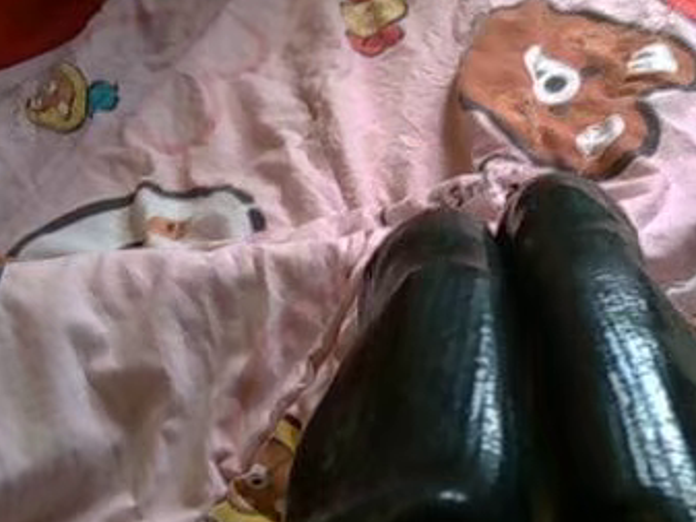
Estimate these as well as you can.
Operator: From the camera, how far is the blanket at (554, 58)? (Unit: centimeters) Return JSON.
Robot: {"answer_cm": 61.3}
Operator: Which of the two, the surface at (680, 339) or the surface at (498, 25), is further from the camera? Return JSON.
Robot: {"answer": "surface at (498, 25)"}
Operator: What's the depth to the surface at (624, 258)? (Unit: centimeters) Return JSON.
Robot: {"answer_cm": 7.6}
